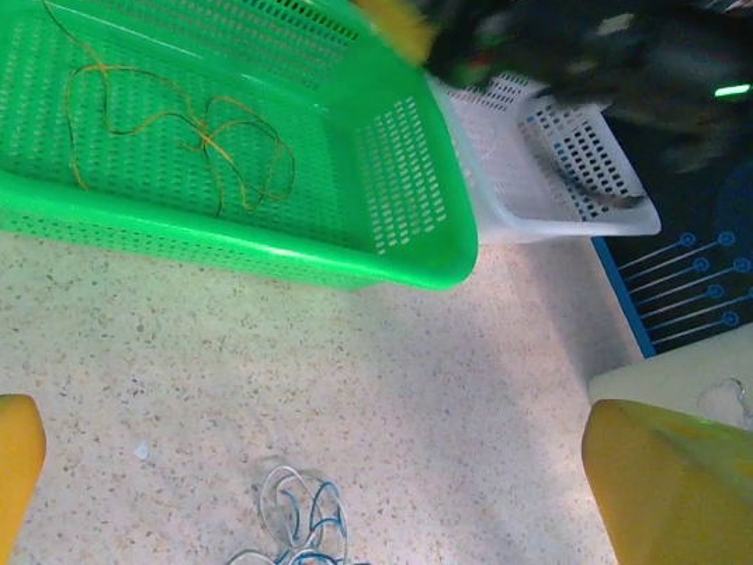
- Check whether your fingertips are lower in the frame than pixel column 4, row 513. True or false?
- False.
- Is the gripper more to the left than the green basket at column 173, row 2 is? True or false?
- false
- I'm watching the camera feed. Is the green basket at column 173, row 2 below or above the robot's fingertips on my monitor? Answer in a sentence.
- In the shot, the green basket at column 173, row 2 is above the robot's fingertips.
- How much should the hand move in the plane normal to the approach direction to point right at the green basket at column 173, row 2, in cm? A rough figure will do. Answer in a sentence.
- To center the green basket at column 173, row 2 on the tool axis, the gripper moves 11cm to the left and 4cm up.
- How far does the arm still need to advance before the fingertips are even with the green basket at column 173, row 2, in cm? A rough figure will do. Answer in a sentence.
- The approach-axis offset between the TCP and the green basket at column 173, row 2 is 39cm.
